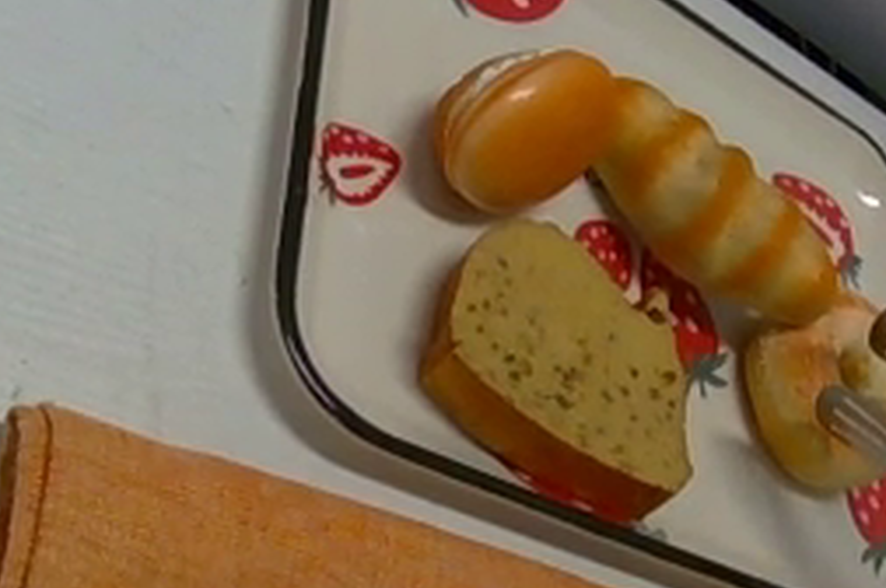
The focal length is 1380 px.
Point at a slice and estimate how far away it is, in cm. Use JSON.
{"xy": [562, 365], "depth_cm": 47.1}
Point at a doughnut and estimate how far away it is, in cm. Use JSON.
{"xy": [803, 407], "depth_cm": 55.9}
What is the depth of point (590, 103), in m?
0.49
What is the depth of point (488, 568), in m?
0.44
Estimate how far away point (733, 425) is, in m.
0.57
